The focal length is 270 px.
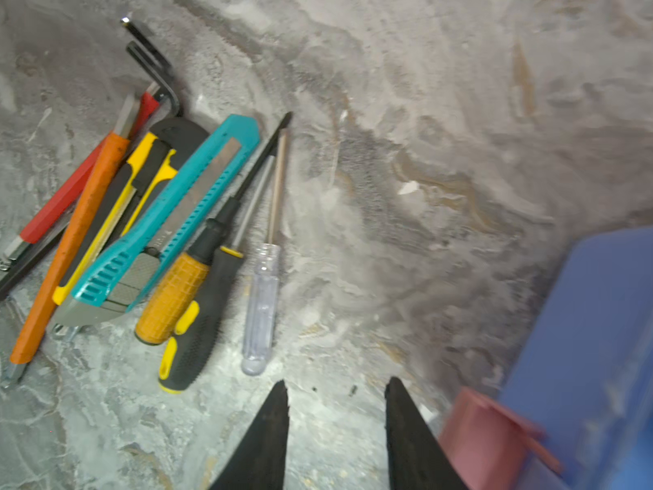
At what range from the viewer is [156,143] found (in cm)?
17.4

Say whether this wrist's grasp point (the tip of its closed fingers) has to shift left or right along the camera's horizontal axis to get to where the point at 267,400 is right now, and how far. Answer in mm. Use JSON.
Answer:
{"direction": "left", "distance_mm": 18}

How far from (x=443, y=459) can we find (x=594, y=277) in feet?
0.419

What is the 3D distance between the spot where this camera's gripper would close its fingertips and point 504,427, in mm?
72

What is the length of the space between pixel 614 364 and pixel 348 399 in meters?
0.127

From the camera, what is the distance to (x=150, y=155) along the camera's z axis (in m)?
0.176

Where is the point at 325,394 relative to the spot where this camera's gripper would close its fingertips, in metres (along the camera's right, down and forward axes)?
(-0.001, 0.038, 0.077)

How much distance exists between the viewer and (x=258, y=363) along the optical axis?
0.581 ft

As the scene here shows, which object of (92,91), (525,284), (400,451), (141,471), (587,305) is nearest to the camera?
(400,451)

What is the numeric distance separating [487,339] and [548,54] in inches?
6.78

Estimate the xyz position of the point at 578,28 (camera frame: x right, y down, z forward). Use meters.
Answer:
(0.159, -0.127, 0.167)

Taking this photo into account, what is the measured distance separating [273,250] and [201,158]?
6.8cm

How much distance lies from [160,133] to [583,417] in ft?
0.821

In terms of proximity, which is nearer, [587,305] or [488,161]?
[587,305]

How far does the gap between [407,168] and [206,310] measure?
0.149 m

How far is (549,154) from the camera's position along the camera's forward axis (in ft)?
0.541

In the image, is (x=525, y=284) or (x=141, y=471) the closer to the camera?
(x=525, y=284)

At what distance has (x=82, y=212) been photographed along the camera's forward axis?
0.594 feet

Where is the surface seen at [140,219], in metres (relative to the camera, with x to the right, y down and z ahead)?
(-0.113, -0.015, 0.168)

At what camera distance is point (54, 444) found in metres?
0.191

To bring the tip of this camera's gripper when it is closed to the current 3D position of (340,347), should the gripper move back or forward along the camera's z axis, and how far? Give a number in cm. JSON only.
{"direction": "forward", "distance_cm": 7.8}

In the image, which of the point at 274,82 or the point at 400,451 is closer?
the point at 400,451

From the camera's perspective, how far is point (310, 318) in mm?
176

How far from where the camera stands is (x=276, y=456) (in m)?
0.073

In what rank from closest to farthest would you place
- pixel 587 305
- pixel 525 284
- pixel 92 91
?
pixel 587 305 → pixel 525 284 → pixel 92 91

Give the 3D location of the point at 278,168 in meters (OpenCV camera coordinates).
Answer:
(-0.032, -0.048, 0.183)

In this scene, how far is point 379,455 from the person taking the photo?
167mm
